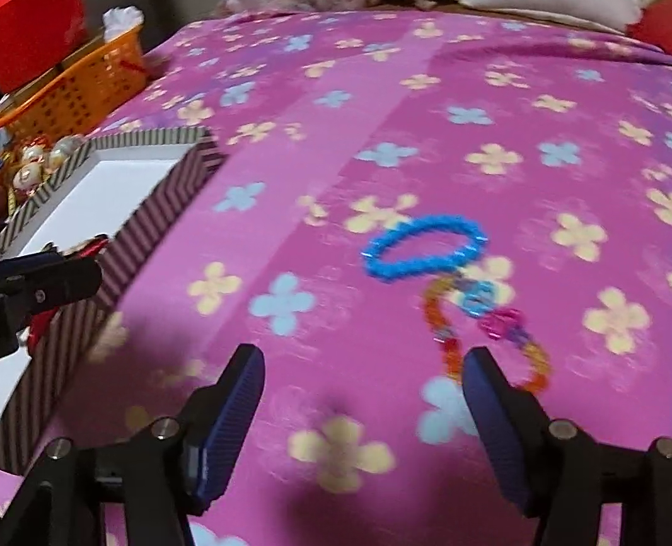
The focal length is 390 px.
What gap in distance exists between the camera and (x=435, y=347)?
0.188m

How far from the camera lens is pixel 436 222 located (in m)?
0.233

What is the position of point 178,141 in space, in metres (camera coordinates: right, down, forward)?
(-0.156, -0.126, 0.341)

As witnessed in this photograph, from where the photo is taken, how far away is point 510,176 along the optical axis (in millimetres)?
255

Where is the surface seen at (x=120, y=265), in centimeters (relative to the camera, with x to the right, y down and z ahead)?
(-15.9, -0.4, 25.2)

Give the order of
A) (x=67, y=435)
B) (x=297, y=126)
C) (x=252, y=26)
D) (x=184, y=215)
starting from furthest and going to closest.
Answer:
1. (x=252, y=26)
2. (x=297, y=126)
3. (x=184, y=215)
4. (x=67, y=435)

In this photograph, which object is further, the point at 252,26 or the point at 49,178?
the point at 252,26

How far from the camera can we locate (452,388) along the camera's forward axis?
0.172 m

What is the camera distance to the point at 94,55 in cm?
46.4

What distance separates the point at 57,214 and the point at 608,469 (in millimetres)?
503

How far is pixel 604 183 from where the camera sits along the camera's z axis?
0.232 meters

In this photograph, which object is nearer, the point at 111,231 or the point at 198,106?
the point at 111,231

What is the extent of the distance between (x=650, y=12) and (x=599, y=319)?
0.777m

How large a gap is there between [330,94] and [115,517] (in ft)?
1.381

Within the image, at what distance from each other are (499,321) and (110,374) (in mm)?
238

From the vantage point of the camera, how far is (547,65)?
365mm

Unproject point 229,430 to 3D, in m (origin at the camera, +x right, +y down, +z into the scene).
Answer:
(-0.026, 0.038, 0.086)

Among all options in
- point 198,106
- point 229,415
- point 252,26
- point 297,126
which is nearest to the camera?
point 229,415

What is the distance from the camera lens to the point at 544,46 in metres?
0.369

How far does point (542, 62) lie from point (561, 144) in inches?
7.50

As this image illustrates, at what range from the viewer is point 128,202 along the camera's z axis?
334mm

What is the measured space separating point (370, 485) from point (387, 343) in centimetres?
7.3

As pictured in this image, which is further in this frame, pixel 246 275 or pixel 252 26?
pixel 252 26
